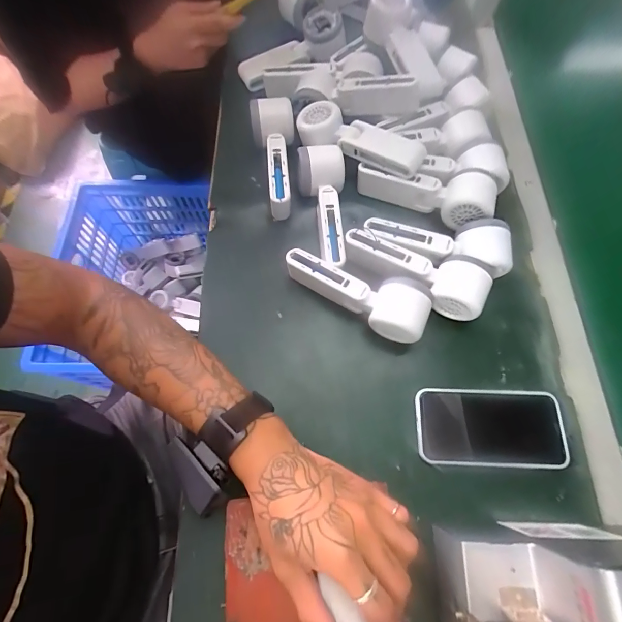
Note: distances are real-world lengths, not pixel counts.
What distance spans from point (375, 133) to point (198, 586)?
1.675 ft

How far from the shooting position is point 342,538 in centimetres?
25.4

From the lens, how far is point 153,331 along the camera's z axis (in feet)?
1.096

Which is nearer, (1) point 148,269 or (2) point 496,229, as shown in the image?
(2) point 496,229

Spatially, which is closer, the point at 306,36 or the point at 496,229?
the point at 496,229

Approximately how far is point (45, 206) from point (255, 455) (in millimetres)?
1349

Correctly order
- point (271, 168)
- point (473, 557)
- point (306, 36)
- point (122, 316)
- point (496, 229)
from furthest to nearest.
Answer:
point (306, 36) > point (271, 168) > point (496, 229) > point (122, 316) > point (473, 557)

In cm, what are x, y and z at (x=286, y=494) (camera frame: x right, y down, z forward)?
(-1.9, 14.0, 27.9)

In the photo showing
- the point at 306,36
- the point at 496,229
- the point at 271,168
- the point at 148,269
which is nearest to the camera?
the point at 496,229

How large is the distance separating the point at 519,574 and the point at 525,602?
16mm

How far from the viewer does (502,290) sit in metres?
0.431

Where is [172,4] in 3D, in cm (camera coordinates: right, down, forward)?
(-14.6, -32.2, 38.5)

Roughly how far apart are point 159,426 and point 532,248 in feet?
1.754

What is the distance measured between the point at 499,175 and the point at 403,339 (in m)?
0.240

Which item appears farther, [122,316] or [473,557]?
[122,316]

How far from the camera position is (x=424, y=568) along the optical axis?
341mm

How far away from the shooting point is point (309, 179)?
0.456 meters

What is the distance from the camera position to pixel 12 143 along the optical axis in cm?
115.7

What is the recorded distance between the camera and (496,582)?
26.7 centimetres

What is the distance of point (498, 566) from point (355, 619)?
114 millimetres

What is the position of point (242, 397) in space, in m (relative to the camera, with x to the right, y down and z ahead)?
(-0.061, 0.077, 0.326)

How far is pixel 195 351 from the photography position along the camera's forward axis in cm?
33.8

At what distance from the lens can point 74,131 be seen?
43.86 inches
